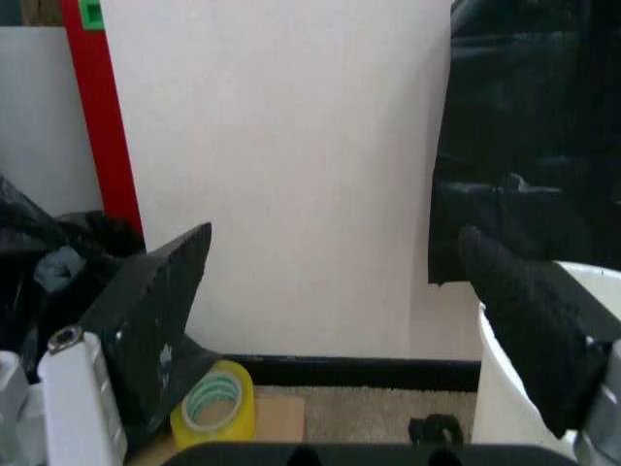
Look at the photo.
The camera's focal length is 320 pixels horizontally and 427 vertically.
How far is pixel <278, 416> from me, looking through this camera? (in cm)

49.3 cm.

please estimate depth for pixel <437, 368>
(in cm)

58.5 cm.

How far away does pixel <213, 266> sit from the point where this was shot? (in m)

0.546 m.

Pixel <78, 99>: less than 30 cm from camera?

No.

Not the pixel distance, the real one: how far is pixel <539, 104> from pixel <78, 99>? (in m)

0.833 m.

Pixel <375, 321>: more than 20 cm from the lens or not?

Yes.

